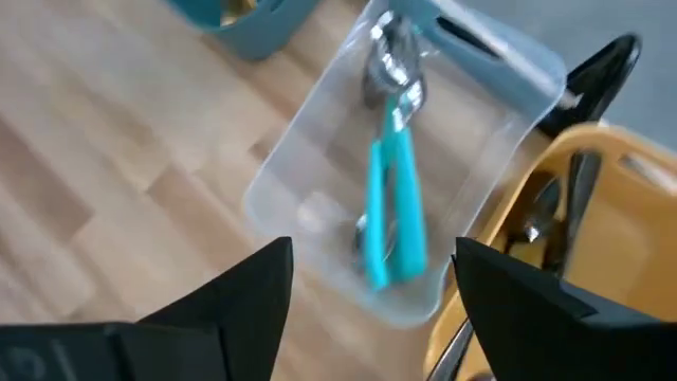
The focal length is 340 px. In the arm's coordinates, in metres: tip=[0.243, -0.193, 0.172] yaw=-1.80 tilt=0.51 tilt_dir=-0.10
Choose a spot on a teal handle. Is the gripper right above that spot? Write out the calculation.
Teal handle: at (407, 262)
Spot straight below the gripper: (374, 244)
Offset right in the picture ≈ 0.024 m
Offset up in the picture ≈ -0.013 m
Picture right, in the arm's axes = (cos(yaw), sin(yaw)) = (cos(-1.80), sin(-1.80)) = (-0.227, -0.974)
Picture up, in the arm's axes = (-sin(yaw), cos(yaw)) = (0.974, -0.227)
Move = offset right × picture right + offset up × picture up = 0.024 × (-0.227, -0.974) + (-0.013) × (0.974, -0.227) = (-0.018, -0.020) m
Goal = tip + move = (0.243, -0.193) + (-0.018, -0.020) = (0.225, -0.213) m
Length of the move = √((-0.018)² + (-0.020)²) = 0.027 m
Lined up (within 0.02 m)? 0.027 ≥ 0.02, so no
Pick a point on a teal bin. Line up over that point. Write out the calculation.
Teal bin: at (255, 37)
Spot straight below the gripper: (374, 244)
Offset right in the picture ≈ -0.090 m
Offset up in the picture ≈ 0.156 m
Picture right, in the arm's axes = (cos(yaw), sin(yaw)) = (cos(-1.80), sin(-1.80)) = (-0.227, -0.974)
Picture up, in the arm's axes = (-sin(yaw), cos(yaw)) = (0.974, -0.227)
Move = offset right × picture right + offset up × picture up = -0.090 × (-0.227, -0.974) + 0.156 × (0.974, -0.227) = (0.172, 0.052) m
Goal = tip + move = (0.243, -0.193) + (0.172, 0.052) = (0.415, -0.141) m
Length of the move = √(0.172² + 0.052²) = 0.180 m
Lined up already (within 0.02 m)? 0.180 ≥ 0.02, so no
